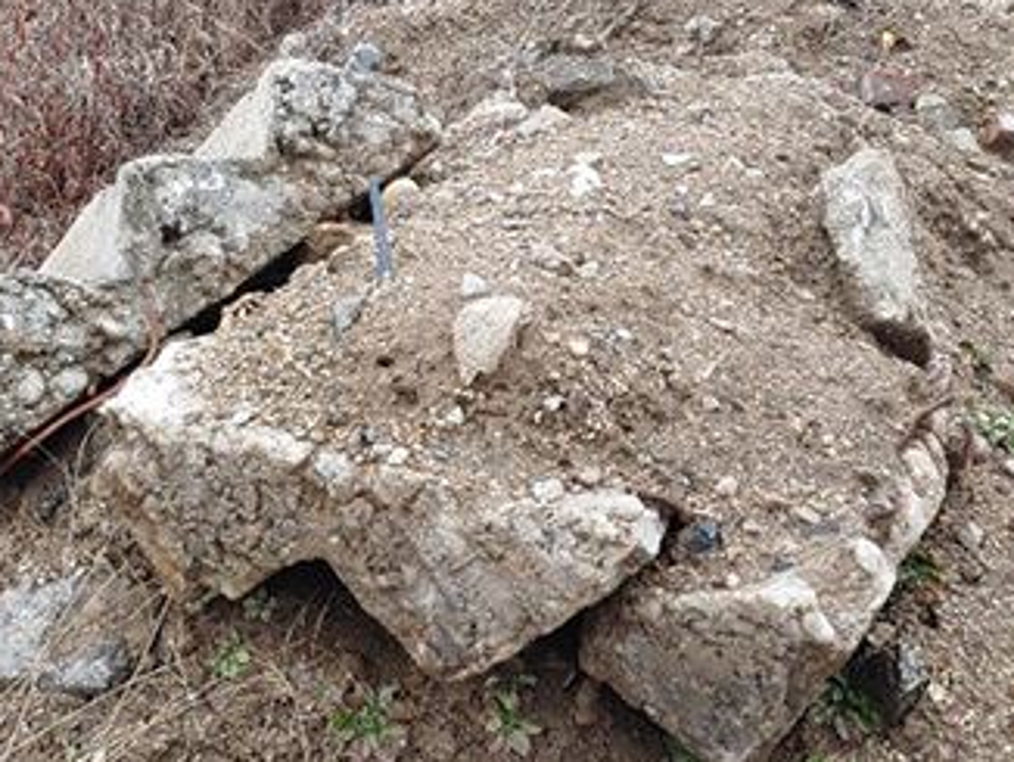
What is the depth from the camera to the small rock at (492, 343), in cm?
207.6
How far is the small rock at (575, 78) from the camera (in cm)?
329.7
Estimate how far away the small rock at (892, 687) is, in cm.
202.9
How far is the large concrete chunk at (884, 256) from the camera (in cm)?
259.4
